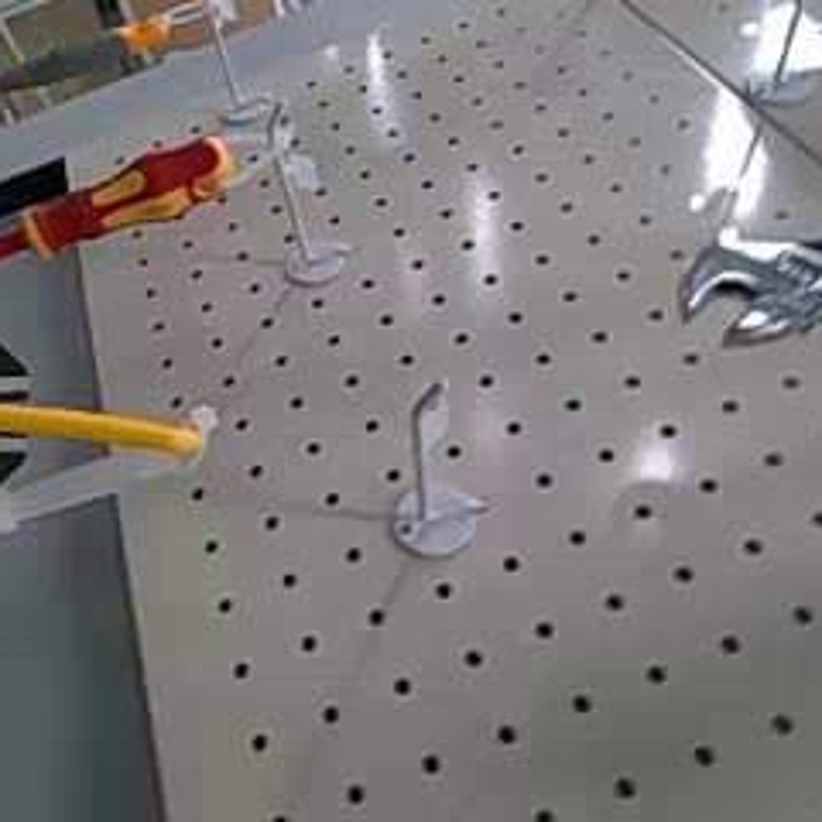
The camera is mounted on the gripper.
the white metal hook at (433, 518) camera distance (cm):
30.8
